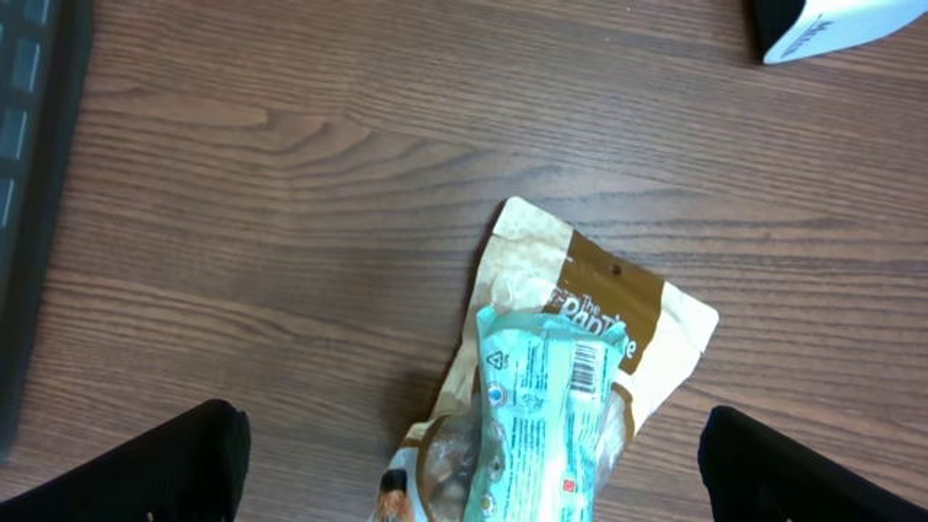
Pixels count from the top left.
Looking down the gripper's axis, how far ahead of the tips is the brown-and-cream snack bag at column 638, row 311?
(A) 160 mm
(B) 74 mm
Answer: A
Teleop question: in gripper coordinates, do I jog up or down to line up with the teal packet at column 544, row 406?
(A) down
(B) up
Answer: A
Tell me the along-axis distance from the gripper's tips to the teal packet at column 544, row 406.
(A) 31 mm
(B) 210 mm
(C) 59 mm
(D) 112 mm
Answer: D
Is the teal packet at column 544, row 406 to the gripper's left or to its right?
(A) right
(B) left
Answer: A
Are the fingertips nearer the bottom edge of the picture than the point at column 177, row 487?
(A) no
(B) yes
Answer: A
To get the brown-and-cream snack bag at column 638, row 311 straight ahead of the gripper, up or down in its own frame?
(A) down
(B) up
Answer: A
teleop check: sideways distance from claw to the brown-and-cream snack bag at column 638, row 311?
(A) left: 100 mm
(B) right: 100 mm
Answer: B
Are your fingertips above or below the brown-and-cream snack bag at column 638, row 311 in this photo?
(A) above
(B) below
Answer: B
